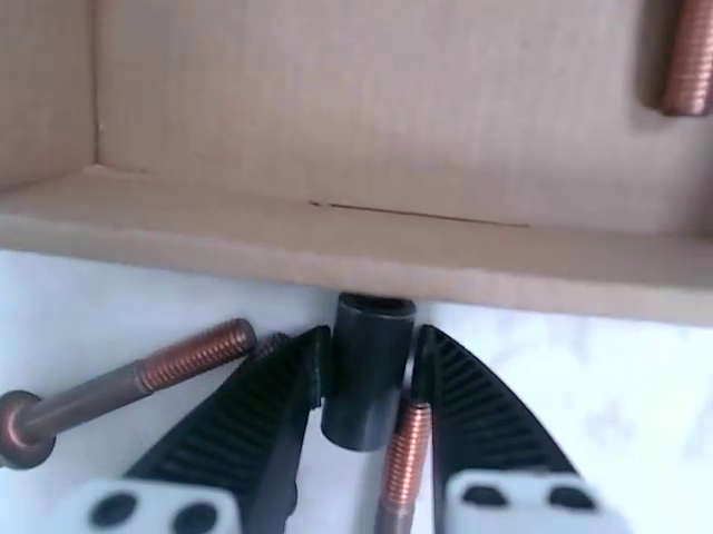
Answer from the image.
| depth reading for the black sleeve near [368, 373] (inches) | 4 |
| distance from the copper bolt near [403, 461] to the surface at [126, 294] (inches) | 3 |
| the black sleeve near [368, 373] ↔ the surface at [567, 134] distance (inches) | 3 |
